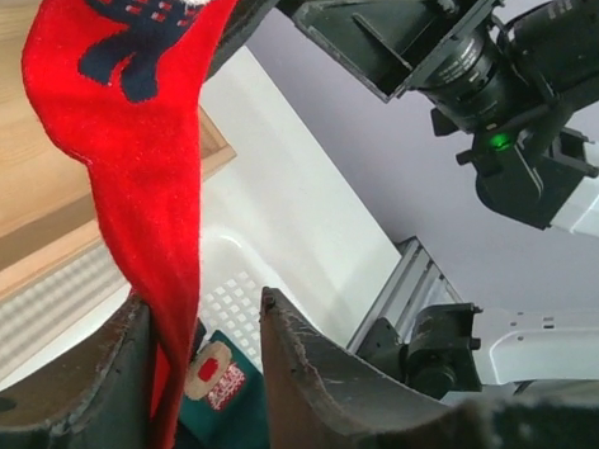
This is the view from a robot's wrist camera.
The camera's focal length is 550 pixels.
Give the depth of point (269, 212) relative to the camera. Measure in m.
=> 0.680
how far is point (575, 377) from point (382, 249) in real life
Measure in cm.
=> 34.7
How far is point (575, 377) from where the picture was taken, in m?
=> 0.528
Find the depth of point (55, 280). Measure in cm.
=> 43.2
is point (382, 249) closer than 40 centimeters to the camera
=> No.
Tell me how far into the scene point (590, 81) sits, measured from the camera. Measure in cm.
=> 37.2
